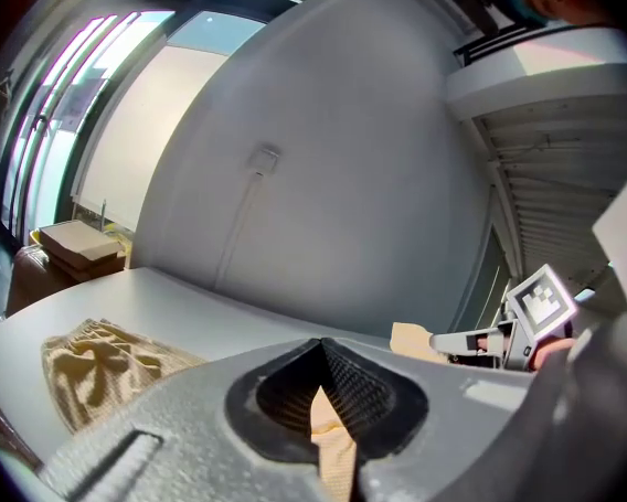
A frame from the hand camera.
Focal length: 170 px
Query: Distance of the point at (447, 313) relative to the point at (307, 266), in cm? Format: JSON
Result: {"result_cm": 144.6}
Query: Guess how far the point at (354, 276) is from the lens. (Unit: cm) Format: JSON
Result: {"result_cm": 76.1}
Query: In this picture, how far from the camera is the point at (417, 271), in cm? Format: JSON
Result: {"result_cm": 91.7}
Query: Please tell me the depth of the point at (354, 205) as seen from the camera. (Unit: cm) Format: JSON
Result: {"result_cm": 71.5}
Query: Which one is more in the foreground, the point at (183, 195) or the point at (447, 313)? Format: JSON
Result: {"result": "point at (183, 195)"}
Query: Need depth of the point at (307, 266) from the camera. (Unit: cm) Format: JSON
Result: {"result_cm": 68.1}
Query: How far is it from the point at (354, 205) over to the point at (417, 271), in cm? Format: JSON
Result: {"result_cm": 60.2}
Query: Estimate how far the point at (354, 276) lies from the point at (297, 124) in the physical scene. (Unit: cm) Format: JSON
Result: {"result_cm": 70.7}
